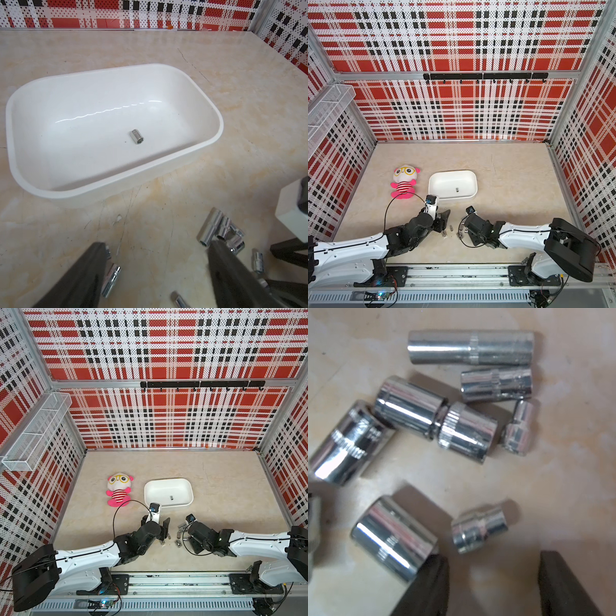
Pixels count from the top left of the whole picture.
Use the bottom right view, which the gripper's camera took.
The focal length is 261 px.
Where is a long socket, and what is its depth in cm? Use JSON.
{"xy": [469, 347], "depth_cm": 9.7}
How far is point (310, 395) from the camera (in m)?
0.106
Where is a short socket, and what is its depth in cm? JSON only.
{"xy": [480, 526], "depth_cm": 9.6}
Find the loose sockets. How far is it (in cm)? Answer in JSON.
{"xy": [434, 419], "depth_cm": 9.2}
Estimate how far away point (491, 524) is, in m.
0.096
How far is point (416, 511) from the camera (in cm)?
10.3
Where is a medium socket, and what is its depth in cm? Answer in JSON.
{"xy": [398, 539], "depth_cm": 9.1}
